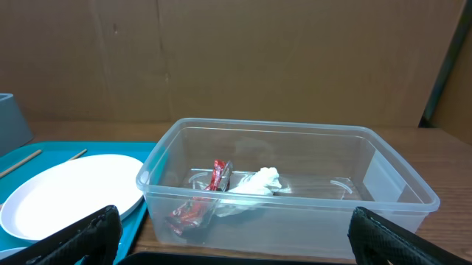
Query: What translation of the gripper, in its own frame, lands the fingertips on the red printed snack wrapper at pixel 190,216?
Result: Move 0.050 m left, 0.129 m down and 0.134 m forward.
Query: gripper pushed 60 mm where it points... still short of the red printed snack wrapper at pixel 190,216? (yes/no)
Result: yes
